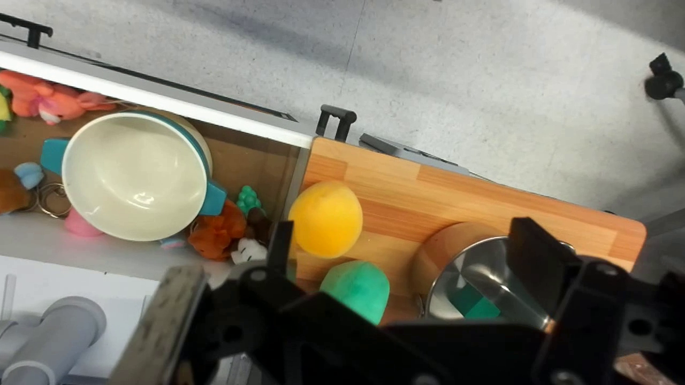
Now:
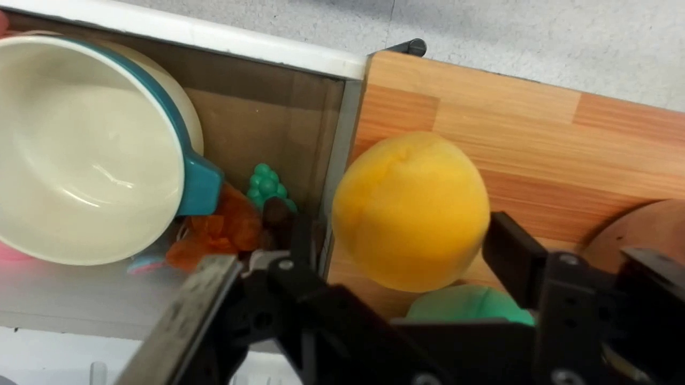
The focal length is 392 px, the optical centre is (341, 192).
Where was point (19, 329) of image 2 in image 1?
[107, 273]
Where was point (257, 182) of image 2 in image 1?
[243, 197]
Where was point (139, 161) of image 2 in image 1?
[171, 179]
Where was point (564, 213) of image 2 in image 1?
[413, 225]
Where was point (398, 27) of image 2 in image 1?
[352, 76]
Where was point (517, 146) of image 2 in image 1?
[388, 189]
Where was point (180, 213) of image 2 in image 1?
[200, 213]
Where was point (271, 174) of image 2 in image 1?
[252, 192]
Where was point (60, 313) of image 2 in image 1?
[127, 266]
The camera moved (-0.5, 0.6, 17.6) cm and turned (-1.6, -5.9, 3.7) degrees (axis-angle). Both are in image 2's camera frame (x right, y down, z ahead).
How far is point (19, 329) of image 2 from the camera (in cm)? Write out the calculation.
Same point in image 1: (107, 273)
Lens distortion: small
Without the rotation = (107, 273) rotated by (1.6, 5.9, -3.7) degrees = (165, 271)
Shift in x = 165 - 19 = 146 px
Pixels from centre = 165 - 341 = -176 px
Depth = (focal length * move right - pixels from centre * move ahead) / shift = (392 * (-0.5) - (-176) * 17.6) / 146 = (-196 - (-3097.6)) / 146 = 2901.6 / 146 = 19.9 cm
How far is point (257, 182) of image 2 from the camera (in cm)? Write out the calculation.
Same point in image 1: (243, 197)
Lens distortion: small
Without the rotation = (243, 197) rotated by (1.6, 5.9, -3.7) degrees = (285, 191)
Shift in x = 285 - 257 = 28 px
Pixels from centre = 285 - 341 = -56 px
Depth = (focal length * move right - pixels from centre * move ahead) / shift = (392 * (-0.5) - (-56) * 17.6) / 28 = (-196 - (-985.6)) / 28 = 789.6 / 28 = 28.2 cm
